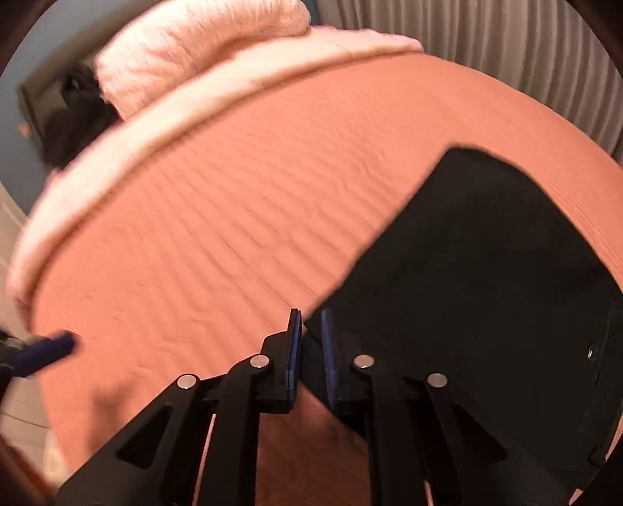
Prompt: Between the surface at <454, 137> and the surface at <242, 134>, how far is it?
Response: Around 30.8 centimetres.

Prompt: For this image, determine the depth of the surface at <237, 351>.
Response: It's roughly 15.4 centimetres from the lens.

Prompt: Straight-line distance, the surface at <398, 113> to the surface at <330, 52>?
Response: Just about 32.6 centimetres.

Prompt: Find the distance between the surface at <382, 303> and the camera.
Response: The depth is 15.7 centimetres.

Prompt: How far back from the lens is the surface at <330, 52>?
Response: Approximately 43.9 centimetres.

Prompt: From the camera's viewpoint, is the surface at <242, 134> closer in than the surface at <406, 194>? Reply YES or NO.
Response: NO

Prompt: depth of the surface at <454, 137>
Response: The surface at <454, 137> sits about 26.4 centimetres away.

